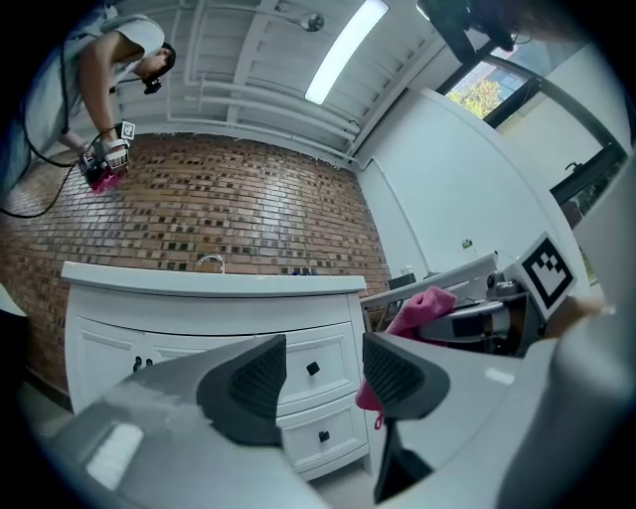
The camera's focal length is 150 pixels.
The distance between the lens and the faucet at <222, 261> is 30 in.
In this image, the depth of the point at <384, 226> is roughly 55 in.
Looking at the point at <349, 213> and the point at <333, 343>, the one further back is the point at <349, 213>.
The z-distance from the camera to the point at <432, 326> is 5 in.
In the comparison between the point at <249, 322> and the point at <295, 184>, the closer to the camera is the point at <249, 322>.
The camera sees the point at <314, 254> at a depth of 42 in.
